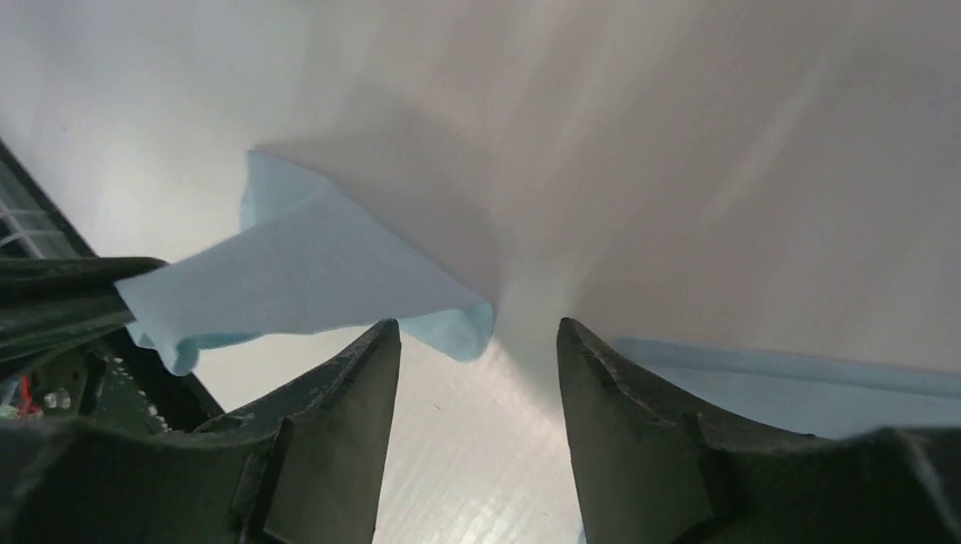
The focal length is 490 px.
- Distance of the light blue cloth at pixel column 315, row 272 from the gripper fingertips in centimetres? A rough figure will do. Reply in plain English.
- From the end effector fingertips to the light blue cloth at pixel column 315, row 272 it is 5 centimetres.
